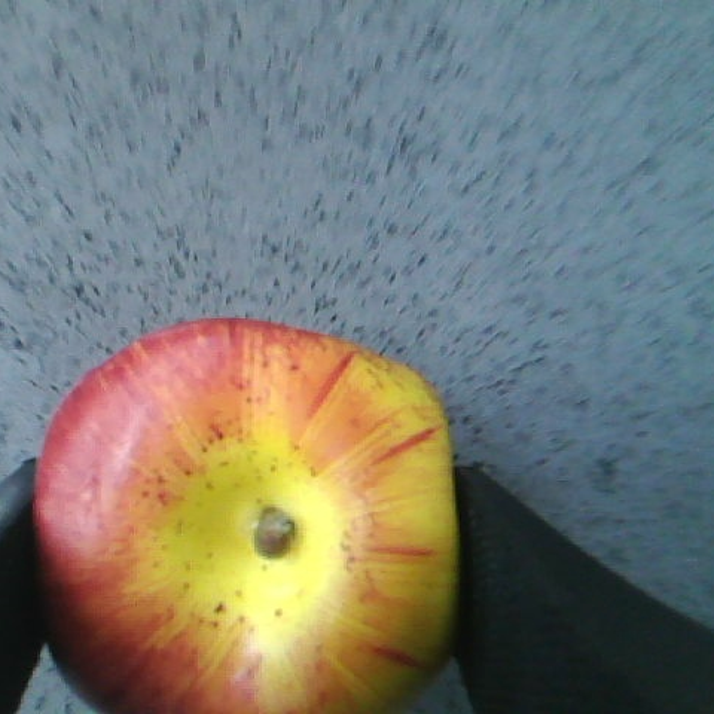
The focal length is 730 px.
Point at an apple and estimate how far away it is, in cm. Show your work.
Location: (247, 513)
Opposite edges: (34, 516), (455, 516)
Apparent size = 455 − 34 = 421 px
Actual size ≈ 5.6 cm
Depth = focal length × actual size ÷ apparent size = 730 × 5.6 ÷ 421 = 9.7 cm
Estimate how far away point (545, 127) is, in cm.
20.7
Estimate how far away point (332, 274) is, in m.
0.198
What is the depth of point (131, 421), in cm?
9.8
